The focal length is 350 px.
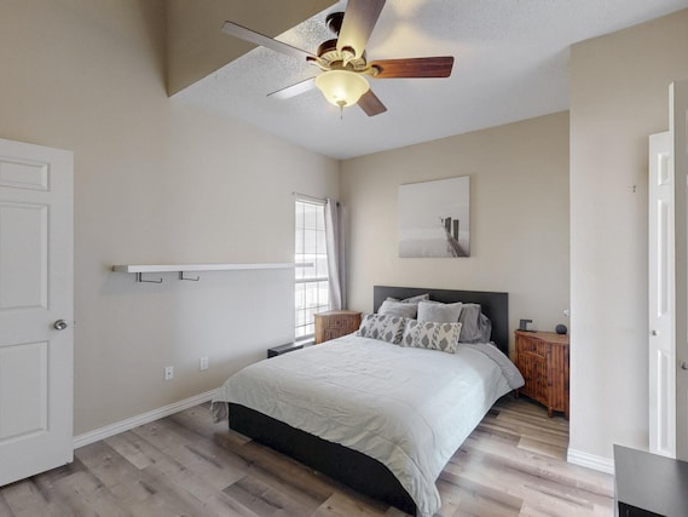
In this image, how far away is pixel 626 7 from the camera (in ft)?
6.51

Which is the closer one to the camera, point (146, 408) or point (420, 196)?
point (146, 408)

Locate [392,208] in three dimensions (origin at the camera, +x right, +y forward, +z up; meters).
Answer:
(0.61, 4.49, 0.63)

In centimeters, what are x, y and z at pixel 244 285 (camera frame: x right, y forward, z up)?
(-105, 368, -28)

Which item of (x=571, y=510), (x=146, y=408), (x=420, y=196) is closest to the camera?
(x=571, y=510)

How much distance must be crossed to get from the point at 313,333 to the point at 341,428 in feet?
8.48

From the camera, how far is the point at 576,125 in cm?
234

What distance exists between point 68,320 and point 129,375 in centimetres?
74

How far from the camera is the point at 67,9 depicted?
2426 mm

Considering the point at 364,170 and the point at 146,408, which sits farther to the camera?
the point at 364,170

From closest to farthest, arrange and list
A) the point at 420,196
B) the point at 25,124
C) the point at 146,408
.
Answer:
1. the point at 25,124
2. the point at 146,408
3. the point at 420,196

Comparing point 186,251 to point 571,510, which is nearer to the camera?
point 571,510

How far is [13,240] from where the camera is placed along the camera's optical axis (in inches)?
81.3

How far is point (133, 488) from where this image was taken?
2024 mm

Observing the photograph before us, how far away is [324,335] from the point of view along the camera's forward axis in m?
4.30

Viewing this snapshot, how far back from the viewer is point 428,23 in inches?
81.8

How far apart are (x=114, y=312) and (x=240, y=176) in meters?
1.74

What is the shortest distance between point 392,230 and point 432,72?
2.64 meters

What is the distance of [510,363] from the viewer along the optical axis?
3.31 m

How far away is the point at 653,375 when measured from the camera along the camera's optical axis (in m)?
2.06

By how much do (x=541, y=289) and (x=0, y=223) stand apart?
4.25m

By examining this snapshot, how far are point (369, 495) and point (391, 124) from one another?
3.21 m

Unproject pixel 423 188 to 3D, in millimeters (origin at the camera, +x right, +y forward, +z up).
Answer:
(945, 4203, 836)
